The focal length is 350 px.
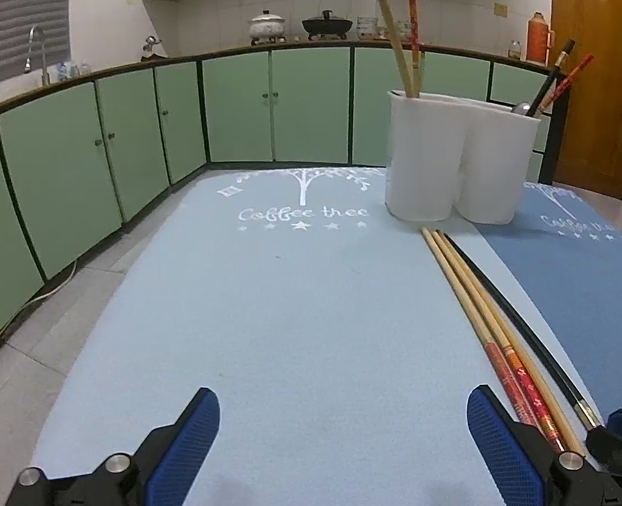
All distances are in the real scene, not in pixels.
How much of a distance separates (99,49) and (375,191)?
2.221m

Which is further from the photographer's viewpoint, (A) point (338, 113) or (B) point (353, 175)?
(A) point (338, 113)

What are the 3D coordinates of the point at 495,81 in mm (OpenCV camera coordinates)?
(930, -931, 1494)

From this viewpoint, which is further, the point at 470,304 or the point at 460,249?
the point at 460,249

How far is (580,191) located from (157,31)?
3.334 m

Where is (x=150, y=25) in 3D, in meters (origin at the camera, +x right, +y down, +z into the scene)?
(-1.200, -1.690, 1.978)

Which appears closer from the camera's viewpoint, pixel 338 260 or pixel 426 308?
pixel 426 308

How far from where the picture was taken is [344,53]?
5.464ft

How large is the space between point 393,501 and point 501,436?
0.236 ft

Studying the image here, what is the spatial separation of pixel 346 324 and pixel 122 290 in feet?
0.603

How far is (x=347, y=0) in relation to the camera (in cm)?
191.1

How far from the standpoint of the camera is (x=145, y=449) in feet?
0.239

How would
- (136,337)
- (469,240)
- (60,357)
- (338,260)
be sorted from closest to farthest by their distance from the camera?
1. (136,337)
2. (338,260)
3. (469,240)
4. (60,357)

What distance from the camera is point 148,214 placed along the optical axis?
1.699 m

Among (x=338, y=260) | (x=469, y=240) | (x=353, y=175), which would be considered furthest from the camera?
(x=353, y=175)

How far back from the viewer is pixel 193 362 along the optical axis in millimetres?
192

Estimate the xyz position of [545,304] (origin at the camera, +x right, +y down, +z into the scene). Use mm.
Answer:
(179, 35, 222)

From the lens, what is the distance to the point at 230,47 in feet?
7.457

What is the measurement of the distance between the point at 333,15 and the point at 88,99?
4.812 feet

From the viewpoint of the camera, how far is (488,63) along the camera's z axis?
1.457 metres

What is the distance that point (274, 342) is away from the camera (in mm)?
205

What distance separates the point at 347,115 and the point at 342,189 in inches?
63.35

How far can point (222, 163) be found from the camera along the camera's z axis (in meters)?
2.214
